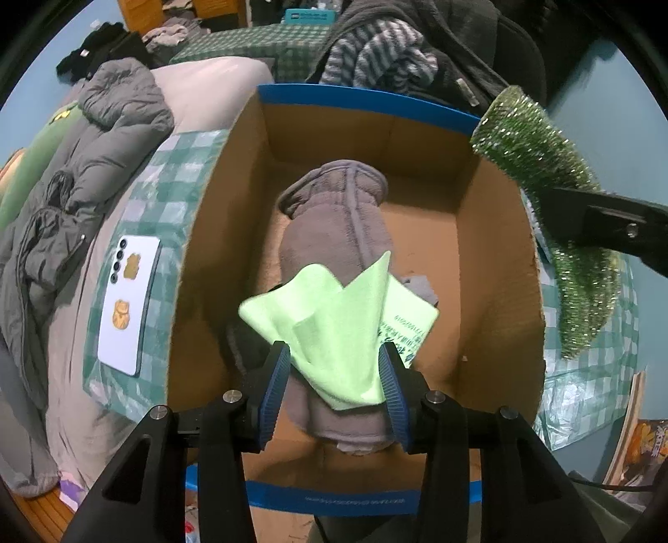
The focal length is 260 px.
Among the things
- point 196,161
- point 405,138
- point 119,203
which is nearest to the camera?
point 405,138

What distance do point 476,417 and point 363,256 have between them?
12.4 cm

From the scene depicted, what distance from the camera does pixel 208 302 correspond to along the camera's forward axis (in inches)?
6.36

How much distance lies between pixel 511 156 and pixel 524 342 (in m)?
0.135

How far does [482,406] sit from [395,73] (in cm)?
46.2

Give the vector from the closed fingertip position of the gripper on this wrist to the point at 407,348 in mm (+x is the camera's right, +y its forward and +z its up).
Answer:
(46, 16, -6)

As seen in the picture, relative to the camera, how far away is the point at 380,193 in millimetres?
199

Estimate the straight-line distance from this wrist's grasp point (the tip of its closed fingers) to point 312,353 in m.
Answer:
0.015

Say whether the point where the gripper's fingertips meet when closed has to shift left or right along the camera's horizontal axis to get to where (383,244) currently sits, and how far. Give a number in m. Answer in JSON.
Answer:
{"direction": "right", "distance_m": 0.036}

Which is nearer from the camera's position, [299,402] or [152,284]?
[299,402]

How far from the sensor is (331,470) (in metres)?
0.153

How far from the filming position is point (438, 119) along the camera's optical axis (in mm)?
183

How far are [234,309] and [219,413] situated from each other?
15.2cm

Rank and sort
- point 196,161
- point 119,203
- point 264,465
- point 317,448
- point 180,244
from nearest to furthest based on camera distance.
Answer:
1. point 264,465
2. point 317,448
3. point 180,244
4. point 196,161
5. point 119,203

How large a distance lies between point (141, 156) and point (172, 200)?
0.511m

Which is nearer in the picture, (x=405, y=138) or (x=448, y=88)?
(x=405, y=138)

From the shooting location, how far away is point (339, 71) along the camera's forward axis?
31.1 cm

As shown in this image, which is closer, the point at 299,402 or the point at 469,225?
the point at 299,402

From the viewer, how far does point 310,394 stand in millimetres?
164

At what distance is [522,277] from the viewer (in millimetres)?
149

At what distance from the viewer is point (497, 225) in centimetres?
18.4

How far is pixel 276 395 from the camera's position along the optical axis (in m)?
0.088

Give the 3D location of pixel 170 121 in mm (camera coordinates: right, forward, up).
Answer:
(-510, 569, 506)

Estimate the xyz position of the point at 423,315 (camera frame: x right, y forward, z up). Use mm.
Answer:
(56, 151, -21)

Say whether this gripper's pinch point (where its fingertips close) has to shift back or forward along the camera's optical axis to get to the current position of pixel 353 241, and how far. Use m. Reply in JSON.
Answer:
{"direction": "forward", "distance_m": 0.045}

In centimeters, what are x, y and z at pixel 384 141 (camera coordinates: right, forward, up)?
(5.2, 22.5, 14.0)

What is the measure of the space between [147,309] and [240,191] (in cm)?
16.4
